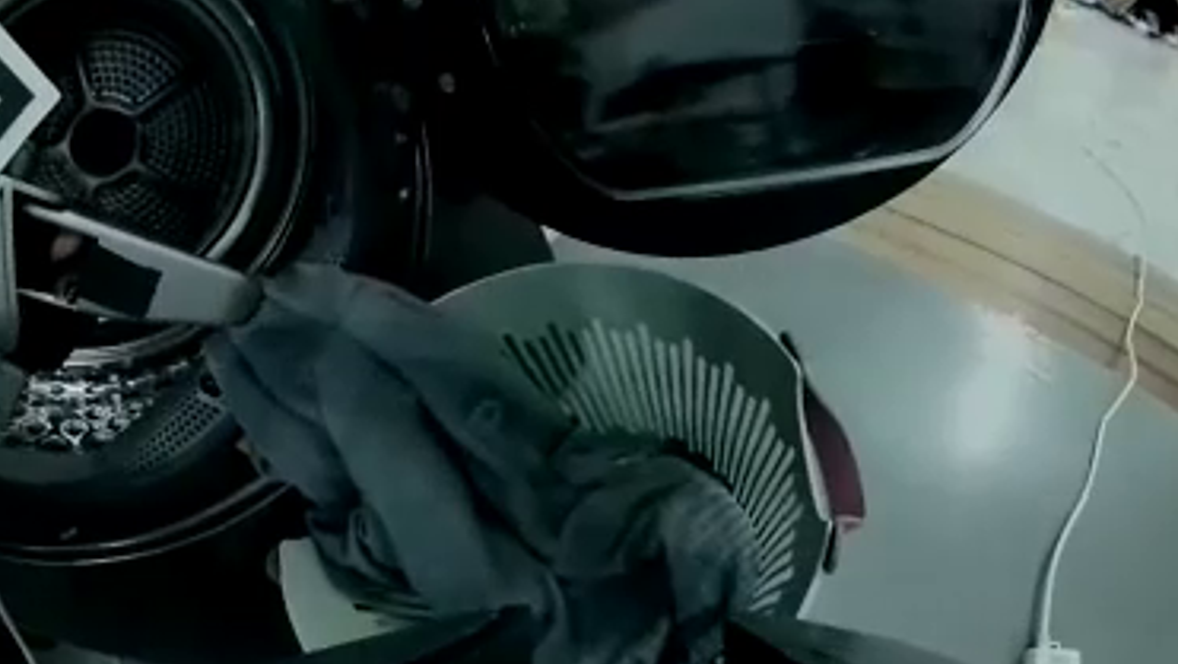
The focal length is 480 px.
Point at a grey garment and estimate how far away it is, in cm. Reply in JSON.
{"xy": [452, 487], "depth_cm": 32.4}
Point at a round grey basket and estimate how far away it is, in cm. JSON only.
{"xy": [636, 351], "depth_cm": 41.6}
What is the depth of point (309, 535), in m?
0.29
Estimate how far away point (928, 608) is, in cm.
42.6
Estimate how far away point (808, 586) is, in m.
0.21
